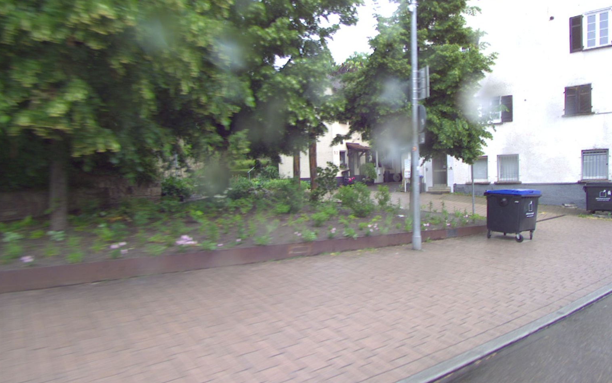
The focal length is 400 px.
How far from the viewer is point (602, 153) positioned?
20.3 meters

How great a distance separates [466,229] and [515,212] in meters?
1.34

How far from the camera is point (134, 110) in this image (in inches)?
259

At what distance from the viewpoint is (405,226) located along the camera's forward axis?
31.9 feet

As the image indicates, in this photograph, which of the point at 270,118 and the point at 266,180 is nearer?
the point at 270,118

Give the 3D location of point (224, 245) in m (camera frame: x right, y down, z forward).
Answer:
(-1.36, 0.87, 6.72)

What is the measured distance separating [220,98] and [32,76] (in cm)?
260

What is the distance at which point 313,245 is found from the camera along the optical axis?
25.1 ft

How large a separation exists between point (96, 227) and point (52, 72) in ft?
9.01

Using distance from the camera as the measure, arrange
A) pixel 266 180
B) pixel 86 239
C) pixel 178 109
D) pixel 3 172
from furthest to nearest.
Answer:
pixel 266 180 > pixel 3 172 > pixel 178 109 > pixel 86 239

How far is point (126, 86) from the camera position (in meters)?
6.25

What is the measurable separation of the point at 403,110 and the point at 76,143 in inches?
318

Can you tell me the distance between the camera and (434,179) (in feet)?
69.6

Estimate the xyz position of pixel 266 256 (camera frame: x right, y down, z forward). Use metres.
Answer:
(-0.69, 1.10, 7.02)

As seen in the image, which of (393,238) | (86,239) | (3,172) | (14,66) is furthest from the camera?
(3,172)

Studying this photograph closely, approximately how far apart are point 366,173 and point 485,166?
8.97 metres

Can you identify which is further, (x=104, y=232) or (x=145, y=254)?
(x=104, y=232)

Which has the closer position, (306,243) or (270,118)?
(306,243)

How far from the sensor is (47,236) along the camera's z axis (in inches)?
255

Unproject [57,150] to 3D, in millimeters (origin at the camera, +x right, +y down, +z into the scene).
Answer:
(-4068, -643, 6667)

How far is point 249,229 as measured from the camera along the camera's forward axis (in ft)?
25.3

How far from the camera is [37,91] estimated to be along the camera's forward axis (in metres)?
5.18

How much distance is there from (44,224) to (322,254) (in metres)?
5.11
